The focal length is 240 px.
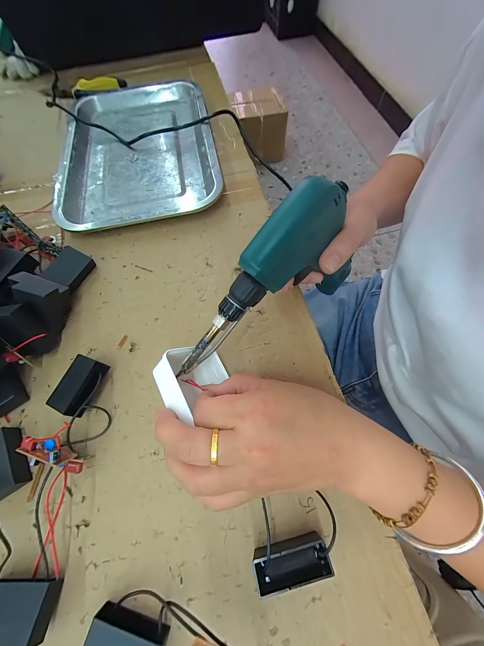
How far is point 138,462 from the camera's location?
0.20m

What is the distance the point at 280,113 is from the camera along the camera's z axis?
4.457ft

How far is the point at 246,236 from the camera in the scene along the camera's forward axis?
11.10 inches

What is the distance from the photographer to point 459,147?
191 millimetres

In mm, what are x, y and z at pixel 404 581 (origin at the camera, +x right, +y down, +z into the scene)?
(109, 174, 159)

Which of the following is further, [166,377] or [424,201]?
[424,201]

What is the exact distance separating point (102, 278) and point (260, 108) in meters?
1.71

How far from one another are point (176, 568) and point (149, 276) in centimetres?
25.6

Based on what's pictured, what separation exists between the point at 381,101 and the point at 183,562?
2919mm

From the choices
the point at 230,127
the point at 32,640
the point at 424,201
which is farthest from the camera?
the point at 230,127

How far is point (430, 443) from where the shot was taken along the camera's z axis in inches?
10.25

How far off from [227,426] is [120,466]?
123 mm

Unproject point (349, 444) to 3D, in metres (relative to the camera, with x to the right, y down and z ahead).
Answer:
(0.066, 0.075, 0.146)

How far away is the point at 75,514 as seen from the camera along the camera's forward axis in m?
0.18

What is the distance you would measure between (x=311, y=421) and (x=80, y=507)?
0.637ft

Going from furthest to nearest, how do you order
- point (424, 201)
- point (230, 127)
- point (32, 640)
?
point (230, 127), point (424, 201), point (32, 640)

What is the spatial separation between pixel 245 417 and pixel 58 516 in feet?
0.59

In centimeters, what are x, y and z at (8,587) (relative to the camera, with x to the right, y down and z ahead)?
(-15.3, 17.4, 15.5)

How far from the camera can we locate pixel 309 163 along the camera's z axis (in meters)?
1.60

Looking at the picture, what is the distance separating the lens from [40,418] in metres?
0.21

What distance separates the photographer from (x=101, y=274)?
0.27 meters

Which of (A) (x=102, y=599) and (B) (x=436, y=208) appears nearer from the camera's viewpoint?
(A) (x=102, y=599)

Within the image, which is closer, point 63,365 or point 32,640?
point 32,640
